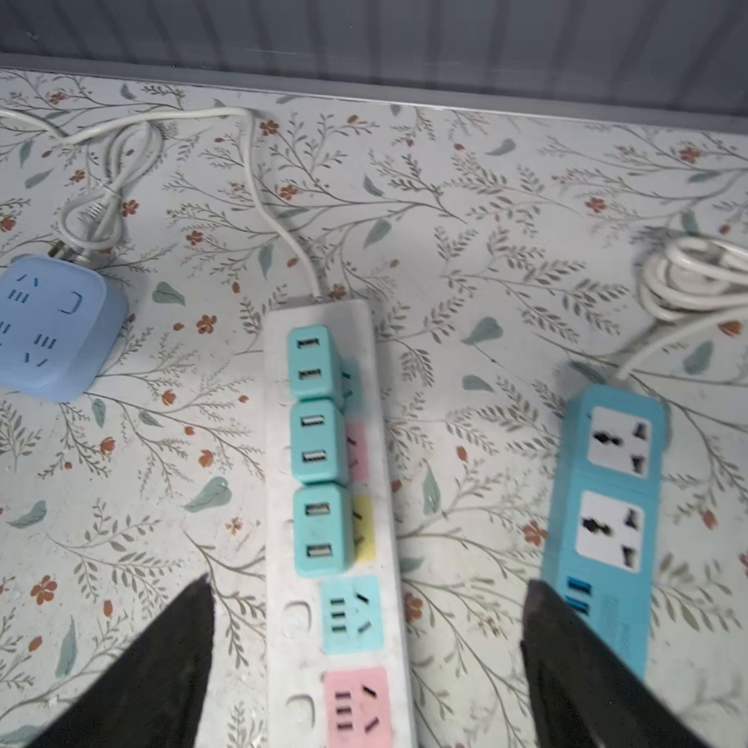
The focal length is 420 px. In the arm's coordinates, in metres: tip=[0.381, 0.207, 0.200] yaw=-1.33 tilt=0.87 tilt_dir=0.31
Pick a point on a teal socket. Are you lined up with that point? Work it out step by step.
Teal socket: at (351, 614)
Where the gripper would land, going straight down: (388, 573)
Gap right in the picture: about -0.021 m
Gap up in the picture: about -0.019 m
Picture right, in the arm's axes = (cos(yaw), sin(yaw)) = (cos(-1.33), sin(-1.33)) = (0.238, -0.971)
Picture up, in the arm's axes = (-sin(yaw), cos(yaw)) = (0.971, 0.238)
Move = gap right * picture right + gap up * picture up = -0.021 * (0.238, -0.971) + (-0.019) * (0.971, 0.238) = (-0.023, 0.016) m
Goal = tip + move = (0.381, 0.207) + (-0.023, 0.016) = (0.358, 0.223) m
Distance to move = sqrt((-0.023)^2 + 0.016^2) = 0.028 m
Lined up (within 0.02 m)? 0.028 >= 0.02, so no
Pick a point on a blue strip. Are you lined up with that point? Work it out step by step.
Blue strip: at (611, 492)
Where the gripper would land, going straight down: (388, 573)
Gap right in the picture: about 0.131 m
Gap up in the picture: about 0.040 m
Picture right, in the arm's axes = (cos(yaw), sin(yaw)) = (cos(-1.33), sin(-1.33)) = (0.238, -0.971)
Picture up, in the arm's axes = (-sin(yaw), cos(yaw)) = (0.971, 0.238)
Move = gap right * picture right + gap up * picture up = 0.131 * (0.238, -0.971) + 0.040 * (0.971, 0.238) = (0.070, -0.118) m
Goal = tip + move = (0.381, 0.207) + (0.070, -0.118) = (0.451, 0.089) m
Distance to move = sqrt(0.070^2 + (-0.118)^2) = 0.137 m
Lined up (within 0.02 m)? 0.137 >= 0.02, so no
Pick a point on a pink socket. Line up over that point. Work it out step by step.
Pink socket: at (355, 703)
Where the gripper would land, going straight down: (388, 573)
Gap right in the picture: about -0.019 m
Gap up in the picture: about -0.058 m
Picture right, in the arm's axes = (cos(yaw), sin(yaw)) = (cos(-1.33), sin(-1.33)) = (0.238, -0.971)
Picture up, in the arm's axes = (-sin(yaw), cos(yaw)) = (0.971, 0.238)
Move = gap right * picture right + gap up * picture up = -0.019 * (0.238, -0.971) + (-0.058) * (0.971, 0.238) = (-0.061, 0.005) m
Goal = tip + move = (0.381, 0.207) + (-0.061, 0.005) = (0.320, 0.212) m
Distance to move = sqrt((-0.061)^2 + 0.005^2) = 0.061 m
Lined up already (within 0.02 m)? 0.061 >= 0.02, so no
